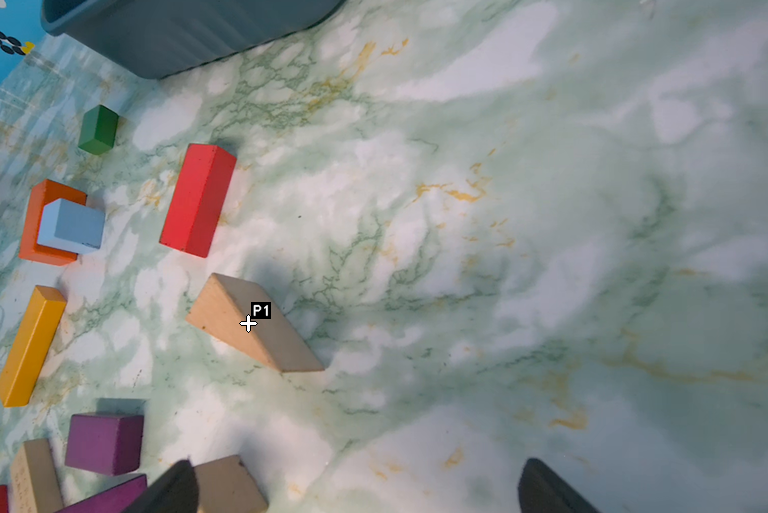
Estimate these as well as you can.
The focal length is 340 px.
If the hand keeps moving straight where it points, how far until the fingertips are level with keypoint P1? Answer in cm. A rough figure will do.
5

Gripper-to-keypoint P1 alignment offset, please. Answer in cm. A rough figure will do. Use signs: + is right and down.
-4, -1

